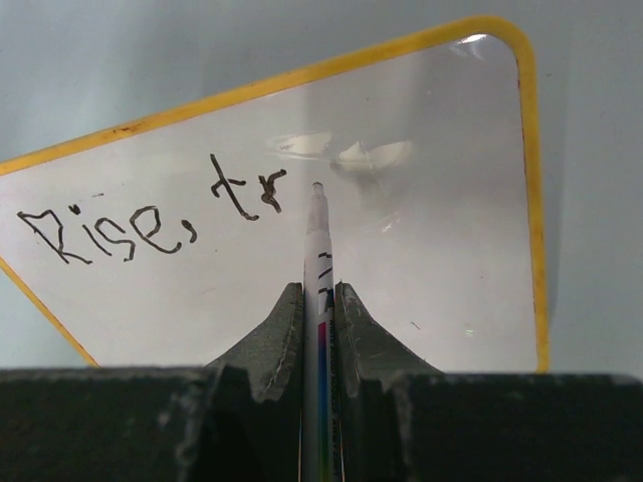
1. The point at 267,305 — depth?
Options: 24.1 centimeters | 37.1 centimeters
24.1 centimeters
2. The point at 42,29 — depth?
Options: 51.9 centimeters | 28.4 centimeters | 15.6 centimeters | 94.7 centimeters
51.9 centimeters
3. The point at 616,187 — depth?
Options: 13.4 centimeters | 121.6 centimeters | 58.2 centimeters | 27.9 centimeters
27.9 centimeters
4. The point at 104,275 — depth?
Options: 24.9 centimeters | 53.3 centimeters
24.9 centimeters
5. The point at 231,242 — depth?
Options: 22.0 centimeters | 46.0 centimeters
22.0 centimeters
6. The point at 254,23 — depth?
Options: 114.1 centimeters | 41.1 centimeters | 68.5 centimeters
41.1 centimeters
